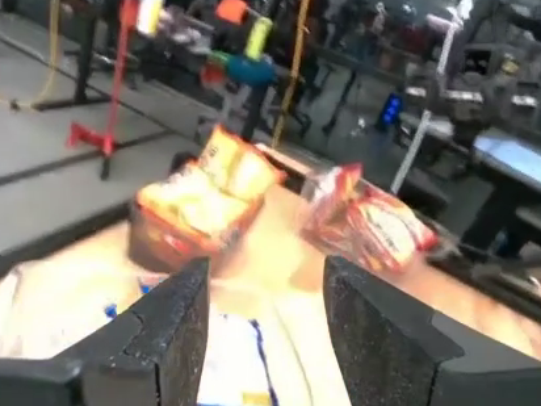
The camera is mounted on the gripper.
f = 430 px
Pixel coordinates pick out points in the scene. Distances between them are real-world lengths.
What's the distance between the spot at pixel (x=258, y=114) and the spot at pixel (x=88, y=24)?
1.36 meters
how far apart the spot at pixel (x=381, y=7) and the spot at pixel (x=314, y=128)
1.08 meters
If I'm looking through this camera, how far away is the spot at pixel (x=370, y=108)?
3.74 meters
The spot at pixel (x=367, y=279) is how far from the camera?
0.09 meters
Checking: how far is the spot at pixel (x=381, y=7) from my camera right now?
3.35 meters
